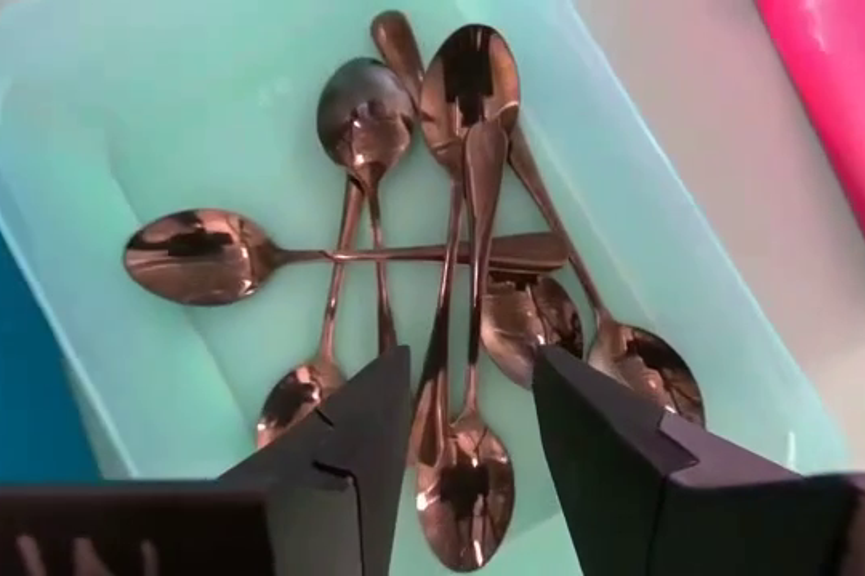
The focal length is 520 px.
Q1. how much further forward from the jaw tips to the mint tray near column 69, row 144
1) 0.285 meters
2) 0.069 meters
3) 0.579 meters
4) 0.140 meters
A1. 4)

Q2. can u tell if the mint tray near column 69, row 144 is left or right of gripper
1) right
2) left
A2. 2)

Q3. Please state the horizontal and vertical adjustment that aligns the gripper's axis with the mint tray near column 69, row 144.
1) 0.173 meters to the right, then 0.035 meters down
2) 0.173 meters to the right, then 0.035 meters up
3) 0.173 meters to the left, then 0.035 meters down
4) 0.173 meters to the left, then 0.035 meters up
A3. 4)

